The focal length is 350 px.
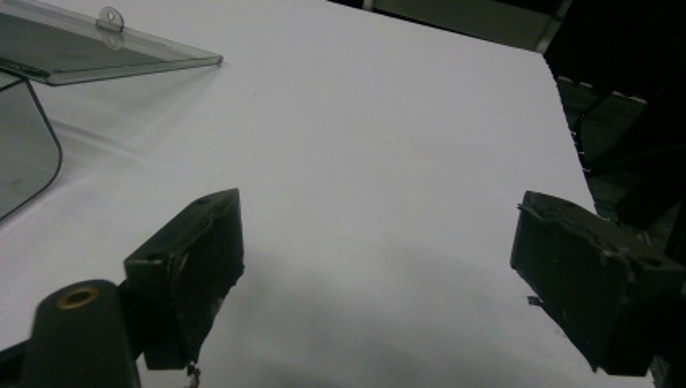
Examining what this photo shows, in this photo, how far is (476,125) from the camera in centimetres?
23.6

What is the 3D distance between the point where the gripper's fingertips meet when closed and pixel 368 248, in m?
0.04

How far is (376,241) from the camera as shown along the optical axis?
15.7cm

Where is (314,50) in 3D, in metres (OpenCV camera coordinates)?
(-0.022, -0.116, 0.281)

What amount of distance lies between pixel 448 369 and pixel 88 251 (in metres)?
0.14

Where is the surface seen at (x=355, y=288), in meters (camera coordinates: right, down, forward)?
(0.005, 0.037, 0.139)

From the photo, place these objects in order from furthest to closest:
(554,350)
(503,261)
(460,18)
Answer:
(460,18) > (503,261) > (554,350)

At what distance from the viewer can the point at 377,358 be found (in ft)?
0.40

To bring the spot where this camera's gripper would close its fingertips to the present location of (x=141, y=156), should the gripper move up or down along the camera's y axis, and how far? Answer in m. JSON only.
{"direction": "up", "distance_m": 0.027}

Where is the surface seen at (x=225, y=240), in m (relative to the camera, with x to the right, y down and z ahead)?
(-0.027, 0.011, 0.082)

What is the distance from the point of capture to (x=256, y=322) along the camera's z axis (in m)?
0.12

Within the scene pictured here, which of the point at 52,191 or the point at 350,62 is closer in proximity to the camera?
the point at 52,191

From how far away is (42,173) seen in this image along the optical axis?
142 millimetres

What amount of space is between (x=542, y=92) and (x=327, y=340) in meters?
0.27

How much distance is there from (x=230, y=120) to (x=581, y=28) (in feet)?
5.83

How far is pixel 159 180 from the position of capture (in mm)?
160

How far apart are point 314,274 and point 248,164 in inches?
2.78

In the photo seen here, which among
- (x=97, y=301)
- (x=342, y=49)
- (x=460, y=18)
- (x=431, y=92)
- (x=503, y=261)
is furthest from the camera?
(x=460, y=18)

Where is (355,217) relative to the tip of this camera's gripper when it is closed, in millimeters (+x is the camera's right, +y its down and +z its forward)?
(-3, 2, 52)

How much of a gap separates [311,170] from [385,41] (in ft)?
0.63

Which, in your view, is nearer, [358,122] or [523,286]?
[523,286]

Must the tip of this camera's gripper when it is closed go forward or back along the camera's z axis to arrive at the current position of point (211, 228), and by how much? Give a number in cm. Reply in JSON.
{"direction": "back", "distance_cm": 3.7}

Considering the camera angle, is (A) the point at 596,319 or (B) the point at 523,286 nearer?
(A) the point at 596,319

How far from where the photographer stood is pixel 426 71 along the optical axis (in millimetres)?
283

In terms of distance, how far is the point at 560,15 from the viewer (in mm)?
1296

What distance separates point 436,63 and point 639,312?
27.0 cm

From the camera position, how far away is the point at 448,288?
145 mm
